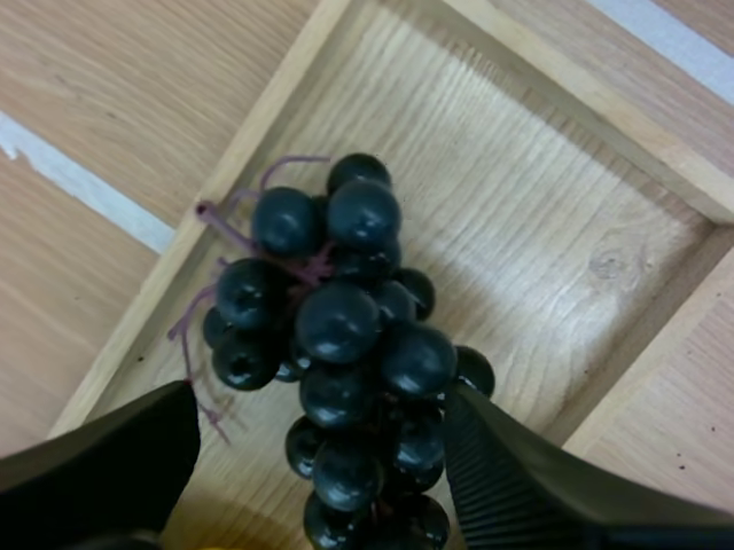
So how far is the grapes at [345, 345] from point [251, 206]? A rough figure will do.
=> 7 cm.
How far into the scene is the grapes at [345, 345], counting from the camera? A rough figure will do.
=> 11 cm.
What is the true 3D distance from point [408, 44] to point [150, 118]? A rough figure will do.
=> 10 cm.
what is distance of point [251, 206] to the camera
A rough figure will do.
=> 16 cm.
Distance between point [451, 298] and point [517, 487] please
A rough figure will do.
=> 9 cm.
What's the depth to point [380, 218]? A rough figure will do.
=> 12 cm.
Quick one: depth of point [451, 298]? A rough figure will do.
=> 16 cm.
